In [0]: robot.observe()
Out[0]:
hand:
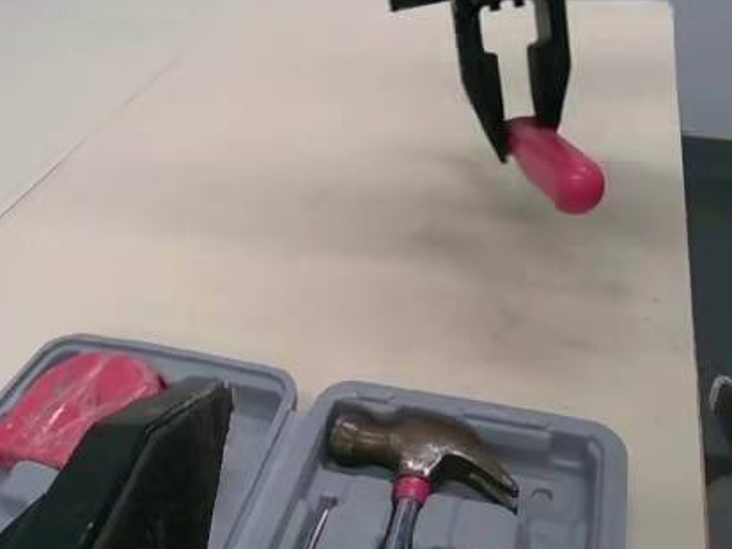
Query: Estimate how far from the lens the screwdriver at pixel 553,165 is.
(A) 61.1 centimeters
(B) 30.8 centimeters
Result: B
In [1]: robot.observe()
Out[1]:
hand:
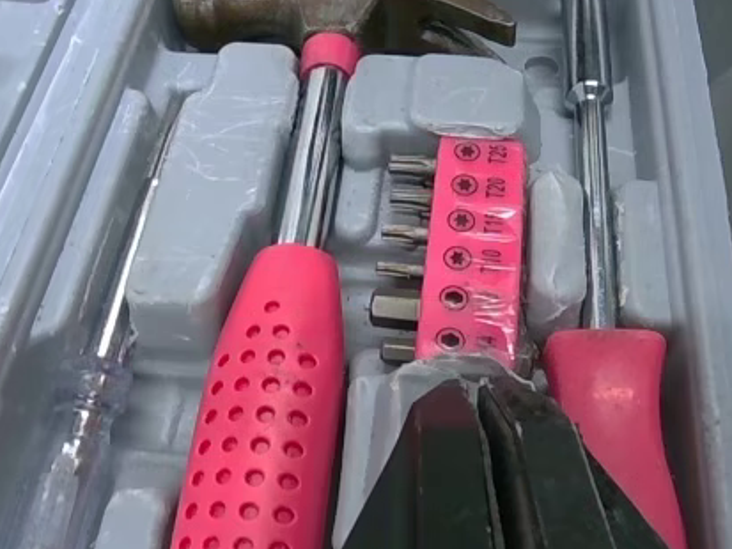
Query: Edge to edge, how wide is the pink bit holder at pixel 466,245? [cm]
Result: 1.6 centimeters
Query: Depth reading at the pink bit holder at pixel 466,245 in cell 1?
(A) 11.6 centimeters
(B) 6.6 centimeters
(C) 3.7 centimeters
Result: A
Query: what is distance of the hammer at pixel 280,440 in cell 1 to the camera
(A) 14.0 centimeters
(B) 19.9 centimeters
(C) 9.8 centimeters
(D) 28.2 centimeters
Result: C
